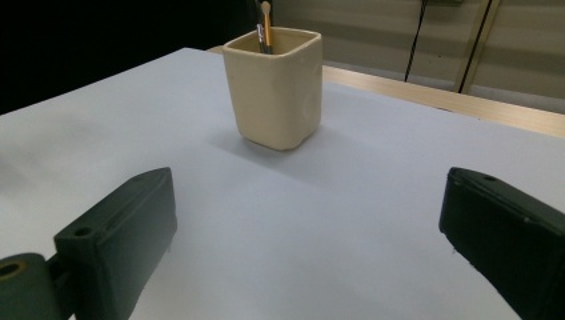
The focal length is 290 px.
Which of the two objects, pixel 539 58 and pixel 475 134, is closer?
pixel 475 134

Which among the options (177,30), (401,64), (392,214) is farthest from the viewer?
(401,64)

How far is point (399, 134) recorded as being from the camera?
33.6cm

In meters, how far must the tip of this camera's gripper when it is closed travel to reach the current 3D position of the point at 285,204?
0.16

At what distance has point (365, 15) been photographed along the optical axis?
4.495ft

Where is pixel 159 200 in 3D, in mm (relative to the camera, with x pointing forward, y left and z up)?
(81, 34, -12)

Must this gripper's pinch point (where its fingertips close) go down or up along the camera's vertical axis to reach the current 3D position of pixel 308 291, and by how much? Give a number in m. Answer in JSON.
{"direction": "down", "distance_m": 0.085}

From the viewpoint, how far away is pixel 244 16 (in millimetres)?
1204

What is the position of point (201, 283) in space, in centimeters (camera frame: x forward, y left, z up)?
(21.1, 5.9, -9.1)

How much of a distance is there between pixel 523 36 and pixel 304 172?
50.59 inches

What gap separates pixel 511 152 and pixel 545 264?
29.7 centimetres

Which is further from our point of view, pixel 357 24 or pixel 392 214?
pixel 357 24

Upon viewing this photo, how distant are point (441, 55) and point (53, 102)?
1.40m

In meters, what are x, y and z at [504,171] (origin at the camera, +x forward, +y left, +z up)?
(0.275, -0.213, -0.012)

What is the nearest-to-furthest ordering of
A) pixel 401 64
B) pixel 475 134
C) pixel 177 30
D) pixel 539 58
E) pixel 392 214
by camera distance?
pixel 392 214, pixel 475 134, pixel 177 30, pixel 539 58, pixel 401 64

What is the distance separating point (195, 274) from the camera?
0.22 metres

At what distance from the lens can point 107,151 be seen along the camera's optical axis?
353mm

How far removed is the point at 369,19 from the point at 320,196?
1.36m

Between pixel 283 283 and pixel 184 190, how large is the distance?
141 millimetres

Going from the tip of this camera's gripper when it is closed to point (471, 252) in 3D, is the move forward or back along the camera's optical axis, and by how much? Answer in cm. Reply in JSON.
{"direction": "back", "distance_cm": 3.1}

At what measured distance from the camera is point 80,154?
35.4 centimetres

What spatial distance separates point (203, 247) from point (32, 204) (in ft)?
0.64

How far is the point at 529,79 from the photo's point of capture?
1.14 m

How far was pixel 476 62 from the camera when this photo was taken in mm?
1219

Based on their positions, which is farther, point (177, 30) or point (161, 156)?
point (177, 30)

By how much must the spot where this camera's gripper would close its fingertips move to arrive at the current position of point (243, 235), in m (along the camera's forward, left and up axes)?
(0.128, 0.041, -0.057)

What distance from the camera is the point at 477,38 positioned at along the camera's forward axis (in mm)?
1170
